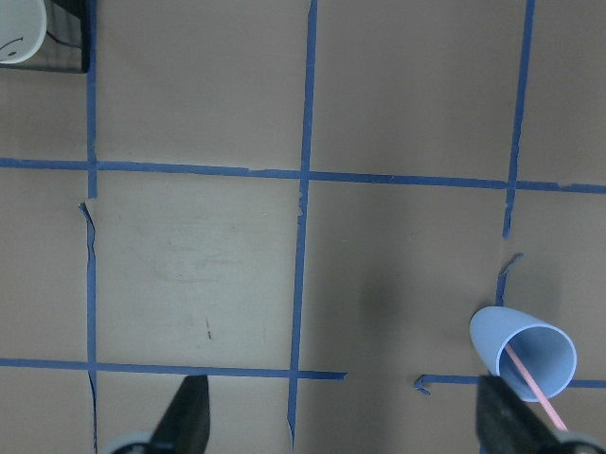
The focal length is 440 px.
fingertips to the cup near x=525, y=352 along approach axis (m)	0.33
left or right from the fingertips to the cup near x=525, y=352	right
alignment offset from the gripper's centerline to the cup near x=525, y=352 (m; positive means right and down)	(0.24, 0.12)
